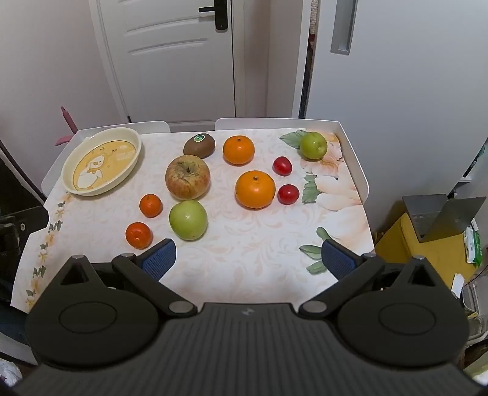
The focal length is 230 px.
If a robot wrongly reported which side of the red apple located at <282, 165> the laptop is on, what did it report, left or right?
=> left
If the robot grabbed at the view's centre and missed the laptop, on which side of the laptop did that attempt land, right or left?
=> left
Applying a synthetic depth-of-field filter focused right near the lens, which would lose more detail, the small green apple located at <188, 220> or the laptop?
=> the laptop
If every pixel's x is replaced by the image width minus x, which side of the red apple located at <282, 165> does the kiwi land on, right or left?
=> right
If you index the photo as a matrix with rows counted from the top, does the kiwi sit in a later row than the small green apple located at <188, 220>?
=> no
